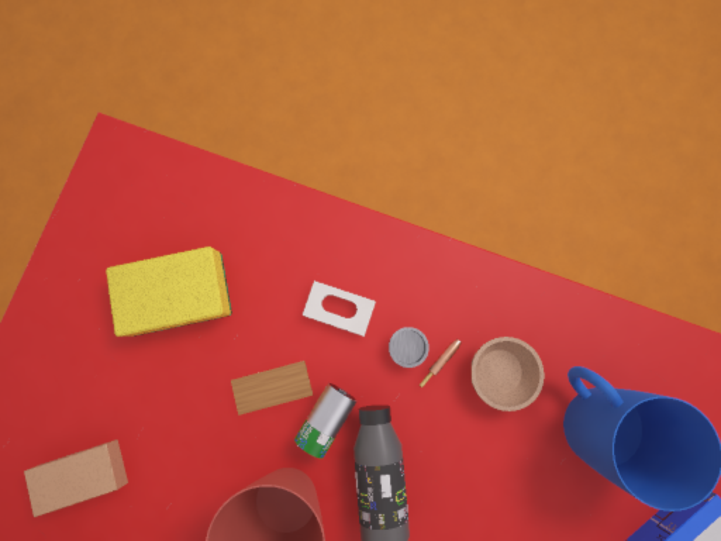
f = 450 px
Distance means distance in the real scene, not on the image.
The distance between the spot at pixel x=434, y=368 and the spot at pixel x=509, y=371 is 8 centimetres.
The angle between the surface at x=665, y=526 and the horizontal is 90 degrees.
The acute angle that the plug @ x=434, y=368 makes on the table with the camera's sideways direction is 48 degrees.
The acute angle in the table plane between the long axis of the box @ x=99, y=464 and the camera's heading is 73 degrees.
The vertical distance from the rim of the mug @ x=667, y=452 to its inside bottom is 9 centimetres.
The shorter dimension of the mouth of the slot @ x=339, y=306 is 2 centimetres.
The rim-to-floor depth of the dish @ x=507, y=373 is 2 centimetres.
